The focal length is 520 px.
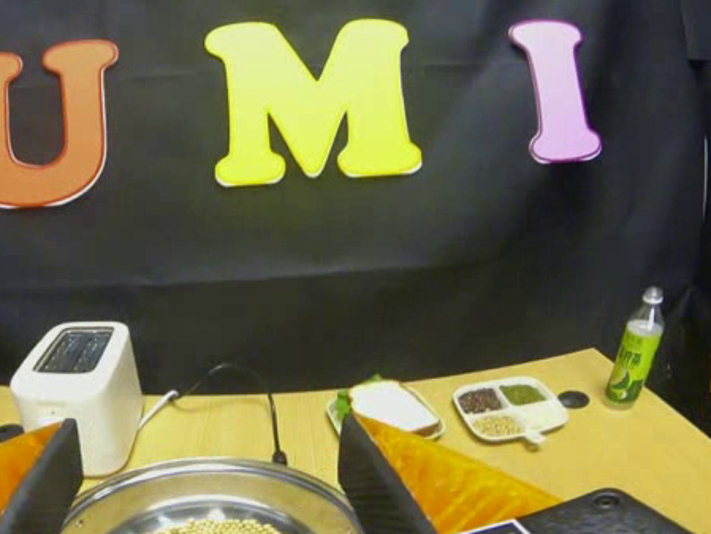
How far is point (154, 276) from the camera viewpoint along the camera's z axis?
712 millimetres

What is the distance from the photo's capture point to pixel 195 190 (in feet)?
2.285

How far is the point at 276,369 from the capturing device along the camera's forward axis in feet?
2.634

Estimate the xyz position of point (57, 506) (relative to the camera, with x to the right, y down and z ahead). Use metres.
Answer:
(-0.073, 0.078, 0.106)

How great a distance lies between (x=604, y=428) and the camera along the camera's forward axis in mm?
623

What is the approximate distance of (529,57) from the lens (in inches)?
30.10

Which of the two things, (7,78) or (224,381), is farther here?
(224,381)

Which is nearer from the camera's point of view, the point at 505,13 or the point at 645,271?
the point at 505,13

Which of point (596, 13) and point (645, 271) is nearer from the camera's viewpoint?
point (596, 13)

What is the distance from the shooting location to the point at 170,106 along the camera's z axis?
65.4 cm

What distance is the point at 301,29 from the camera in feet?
2.204

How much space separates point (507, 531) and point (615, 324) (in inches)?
39.52

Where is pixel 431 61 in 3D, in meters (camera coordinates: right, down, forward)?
(0.136, -0.356, 0.733)

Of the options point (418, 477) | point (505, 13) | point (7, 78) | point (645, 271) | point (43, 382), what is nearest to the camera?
point (418, 477)

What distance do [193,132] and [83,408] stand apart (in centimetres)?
45.5

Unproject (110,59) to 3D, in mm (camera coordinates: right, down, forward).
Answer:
(-341, -339, 606)

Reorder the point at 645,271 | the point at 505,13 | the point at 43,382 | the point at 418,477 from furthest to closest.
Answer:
the point at 645,271, the point at 505,13, the point at 43,382, the point at 418,477

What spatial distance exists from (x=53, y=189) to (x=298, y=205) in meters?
0.369

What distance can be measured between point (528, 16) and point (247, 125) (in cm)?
54.3

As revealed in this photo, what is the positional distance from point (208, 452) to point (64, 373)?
0.219 metres

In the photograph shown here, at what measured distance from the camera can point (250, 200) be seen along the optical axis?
0.721m

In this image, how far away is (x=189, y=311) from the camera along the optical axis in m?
0.741

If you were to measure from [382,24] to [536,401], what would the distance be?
2.188ft
